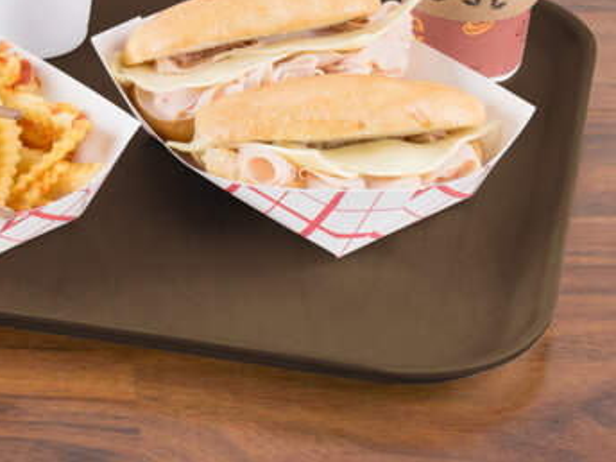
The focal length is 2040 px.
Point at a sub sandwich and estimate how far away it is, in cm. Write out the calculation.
Location: (341, 133)
Opposite edges: (169, 144), (491, 126)
Span in pixels = sqrt((491 - 169)**2 + (144 - 126)**2) = 323 px
True span ~ 14.2 cm
Distance = focal length * true span / span in pixels = 2040 * 14.2 / 323 = 89.7 cm
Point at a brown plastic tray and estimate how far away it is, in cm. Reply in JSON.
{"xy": [124, 230], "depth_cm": 91.2}
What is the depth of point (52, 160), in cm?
89.2
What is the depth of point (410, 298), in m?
0.868
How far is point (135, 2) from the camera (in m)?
1.098
